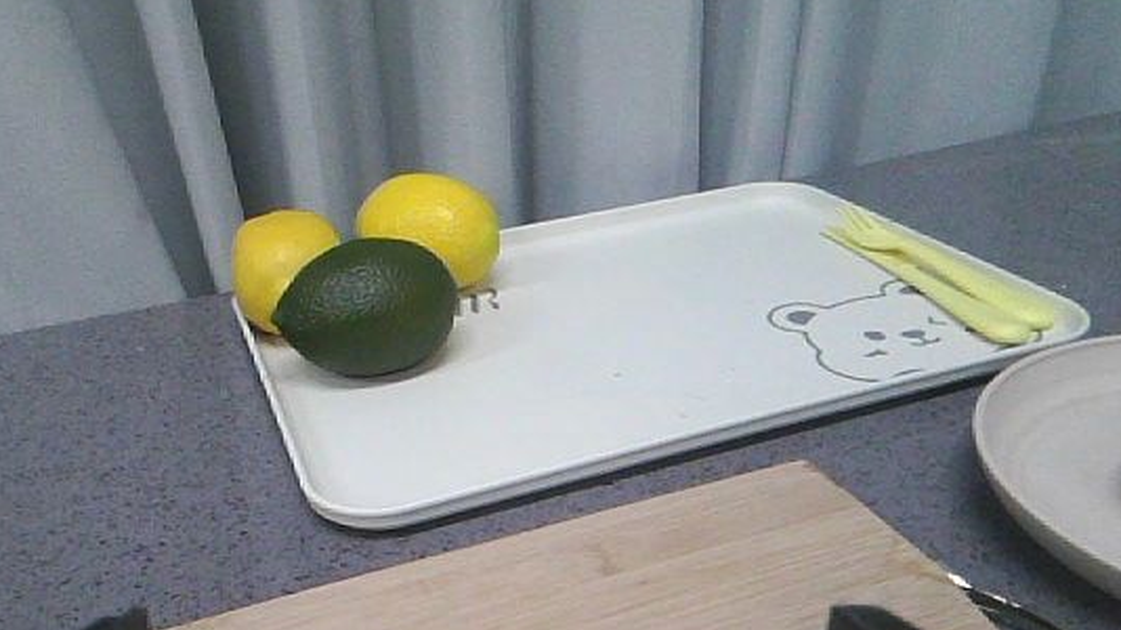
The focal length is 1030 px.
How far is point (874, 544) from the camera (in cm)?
34.7
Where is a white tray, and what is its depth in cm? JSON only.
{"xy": [653, 330], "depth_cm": 52.8}
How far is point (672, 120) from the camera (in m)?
0.69
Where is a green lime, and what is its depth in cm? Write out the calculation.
Pixel: (368, 309)
Edge pixels: (278, 306), (454, 306)
Span in pixels = 454 - 278 = 176 px
Actual span ≈ 8.2 cm
Depth = focal length * actual span / span in pixels = 1030 * 8.2 / 176 = 48.0 cm
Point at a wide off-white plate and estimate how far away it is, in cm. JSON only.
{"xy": [1059, 421], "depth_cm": 42.1}
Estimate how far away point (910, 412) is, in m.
0.45
